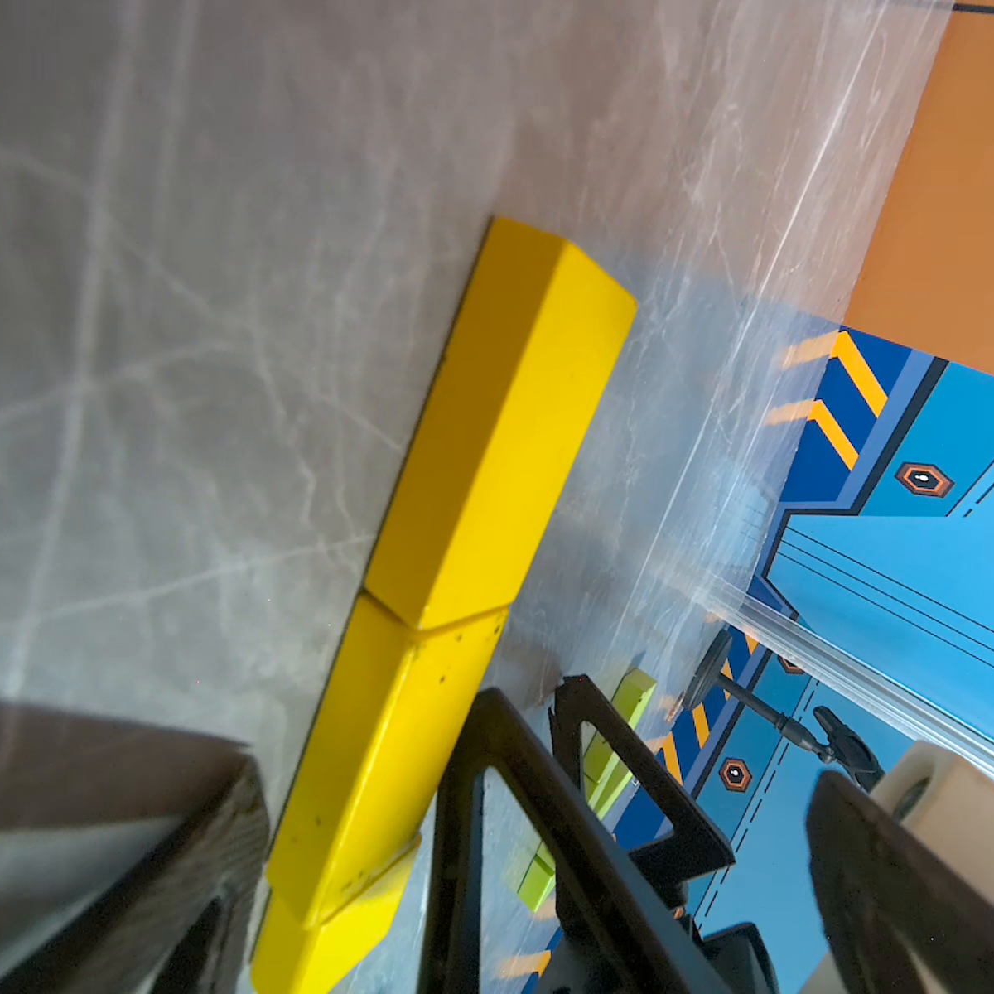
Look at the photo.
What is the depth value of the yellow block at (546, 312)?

3.1 inches, roughly.

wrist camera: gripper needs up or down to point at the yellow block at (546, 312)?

Up, toward the yellow block at (546, 312).

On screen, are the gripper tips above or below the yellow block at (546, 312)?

The gripper tips appear below the yellow block at (546, 312) in the picture.

